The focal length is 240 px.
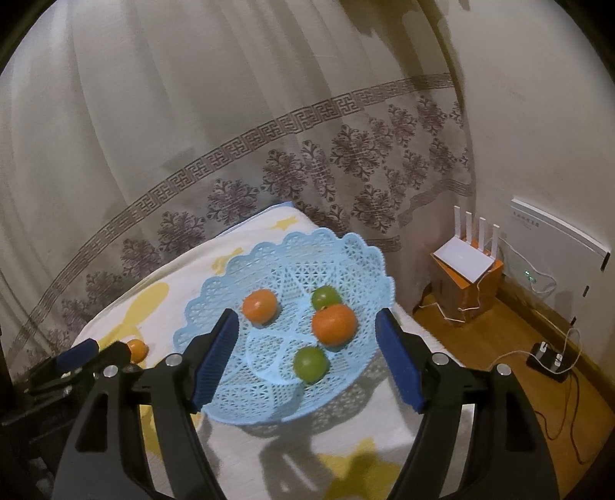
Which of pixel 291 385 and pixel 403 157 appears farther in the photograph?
pixel 403 157

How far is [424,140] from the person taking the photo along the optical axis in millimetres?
670

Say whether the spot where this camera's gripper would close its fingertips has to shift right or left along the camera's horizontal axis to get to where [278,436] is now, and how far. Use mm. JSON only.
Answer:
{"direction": "left", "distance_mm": 22}

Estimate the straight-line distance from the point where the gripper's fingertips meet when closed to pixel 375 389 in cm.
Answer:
9.1

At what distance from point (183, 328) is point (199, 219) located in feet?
1.33

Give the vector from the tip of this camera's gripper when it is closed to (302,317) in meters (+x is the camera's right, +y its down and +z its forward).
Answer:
(-0.004, 0.033, 0.112)

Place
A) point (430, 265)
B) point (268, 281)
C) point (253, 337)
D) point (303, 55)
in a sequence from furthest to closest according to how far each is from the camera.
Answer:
1. point (430, 265)
2. point (303, 55)
3. point (268, 281)
4. point (253, 337)

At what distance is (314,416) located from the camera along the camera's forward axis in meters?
0.15

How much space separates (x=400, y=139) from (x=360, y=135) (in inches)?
9.89

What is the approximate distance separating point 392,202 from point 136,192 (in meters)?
0.66

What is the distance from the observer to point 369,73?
0.51m

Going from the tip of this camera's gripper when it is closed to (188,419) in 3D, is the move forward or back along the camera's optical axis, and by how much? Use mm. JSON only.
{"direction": "back", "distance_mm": 79}

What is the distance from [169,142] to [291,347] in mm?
517

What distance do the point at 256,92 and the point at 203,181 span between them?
9.89 inches

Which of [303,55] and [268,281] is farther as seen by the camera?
[303,55]

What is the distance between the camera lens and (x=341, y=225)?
1.891 ft

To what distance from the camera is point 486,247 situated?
0.71 meters

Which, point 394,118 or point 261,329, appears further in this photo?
point 394,118

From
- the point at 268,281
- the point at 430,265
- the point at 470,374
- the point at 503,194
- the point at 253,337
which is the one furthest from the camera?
the point at 430,265

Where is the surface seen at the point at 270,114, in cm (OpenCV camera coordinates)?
(-8.3, -33.1, 49.6)

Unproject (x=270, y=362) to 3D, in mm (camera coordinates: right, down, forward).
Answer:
(-34, 107, 209)

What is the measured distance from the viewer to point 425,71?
1.680 feet

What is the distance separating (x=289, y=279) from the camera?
283 mm

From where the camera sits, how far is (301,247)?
0.916 ft

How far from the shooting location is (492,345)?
65.8 cm

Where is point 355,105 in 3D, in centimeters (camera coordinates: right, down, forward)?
(11.3, -32.9, 45.0)

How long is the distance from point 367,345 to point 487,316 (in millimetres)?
966
